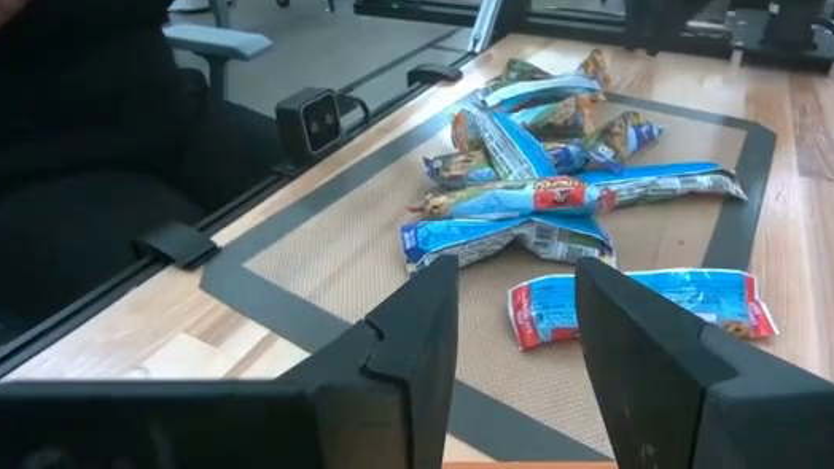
**Along the line the hand is pointing, how far ahead of the fingertips does the wrapper at [565, 239] lie?**
Approximately 18.0 centimetres.

**Which way should I jog the tool to line it up with the wrapper at [565, 239], left or right?**
Right.

